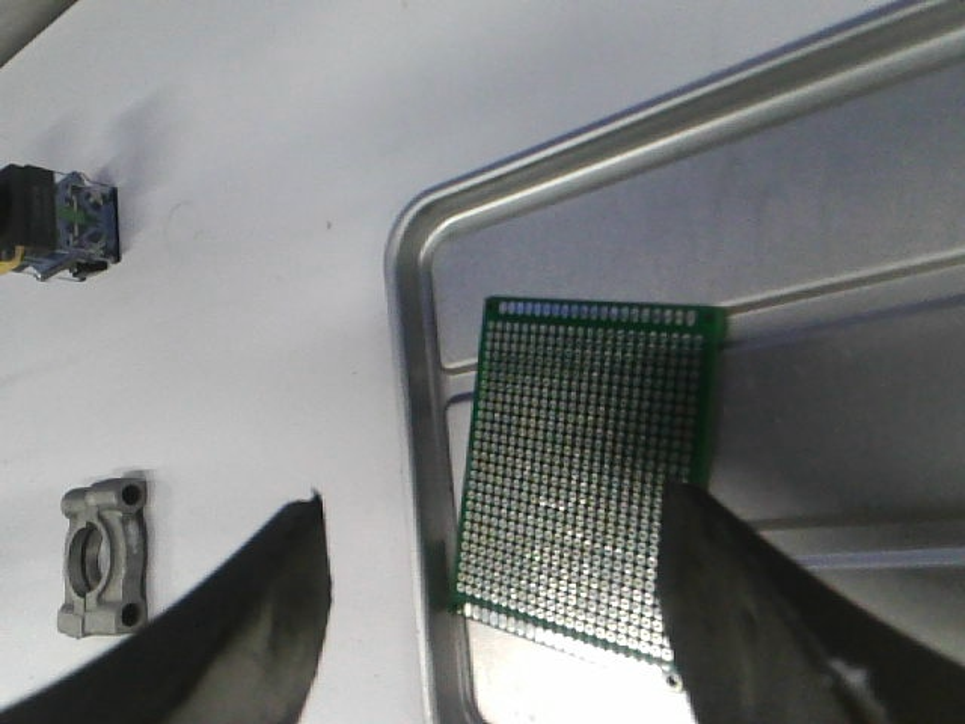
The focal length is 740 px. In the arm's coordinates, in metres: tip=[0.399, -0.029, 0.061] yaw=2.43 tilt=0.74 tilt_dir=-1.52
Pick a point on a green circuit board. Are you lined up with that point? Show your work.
Green circuit board: at (594, 400)
Spot straight below the gripper: (632, 520)
Offset right in the image ≈ -0.007 m
Offset up in the image ≈ 0.027 m
Image right, in the arm's axes = (cos(yaw), sin(yaw)) = (cos(2.43), sin(2.43)) = (-0.757, 0.653)
Image up, in the arm's axes = (-sin(yaw), cos(yaw)) = (-0.653, -0.757)
Move = offset right × image right + offset up × image up = -0.007 × (-0.757, 0.653) + 0.027 × (-0.653, -0.757) = (-0.012, -0.025) m
Goal = tip + move = (0.399, -0.029) + (-0.012, -0.025) = (0.387, -0.054) m
Distance to move = √((-0.012)² + (-0.025)²) = 0.028 m
Lined up (within 0.02 m)? 0.028 ≥ 0.02, so no
